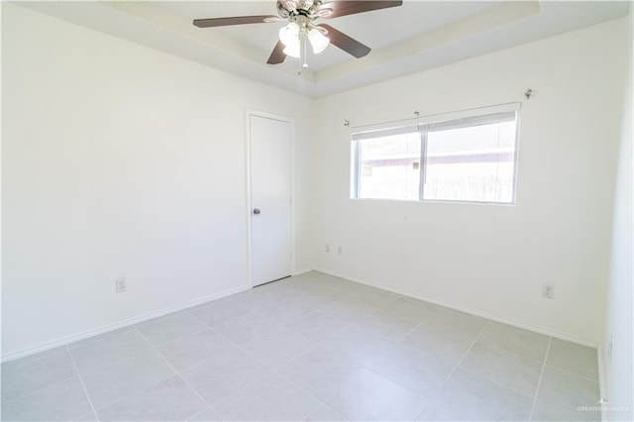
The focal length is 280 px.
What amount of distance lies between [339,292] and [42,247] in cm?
277

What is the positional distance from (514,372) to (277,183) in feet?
9.82

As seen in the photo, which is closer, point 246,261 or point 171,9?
point 171,9

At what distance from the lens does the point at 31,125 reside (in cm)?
205

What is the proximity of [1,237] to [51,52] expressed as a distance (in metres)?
1.39

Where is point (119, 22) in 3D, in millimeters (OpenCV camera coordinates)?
(-1517, -1449, 2168)

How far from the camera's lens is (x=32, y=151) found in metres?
2.06

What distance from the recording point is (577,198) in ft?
7.40

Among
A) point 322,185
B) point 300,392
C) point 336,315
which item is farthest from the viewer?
point 322,185

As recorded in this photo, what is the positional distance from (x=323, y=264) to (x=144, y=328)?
2374 millimetres

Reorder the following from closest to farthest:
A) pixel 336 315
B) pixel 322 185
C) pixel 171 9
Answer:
pixel 171 9 → pixel 336 315 → pixel 322 185

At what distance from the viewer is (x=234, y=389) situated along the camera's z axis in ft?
5.80

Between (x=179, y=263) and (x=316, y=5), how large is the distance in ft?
8.40

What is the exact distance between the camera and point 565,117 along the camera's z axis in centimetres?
228

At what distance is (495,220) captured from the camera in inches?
104

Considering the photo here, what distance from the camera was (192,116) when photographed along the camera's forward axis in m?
2.89

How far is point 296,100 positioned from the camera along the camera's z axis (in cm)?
389

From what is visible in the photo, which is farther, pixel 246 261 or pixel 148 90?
pixel 246 261

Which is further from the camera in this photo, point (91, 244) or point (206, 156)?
point (206, 156)

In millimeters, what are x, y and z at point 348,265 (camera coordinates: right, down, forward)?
(431, 759, 3896)

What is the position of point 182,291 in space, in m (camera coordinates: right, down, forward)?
(-1.39, 0.84, 2.93)

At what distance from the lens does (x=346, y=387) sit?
1789mm

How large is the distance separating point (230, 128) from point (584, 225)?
3.42 meters
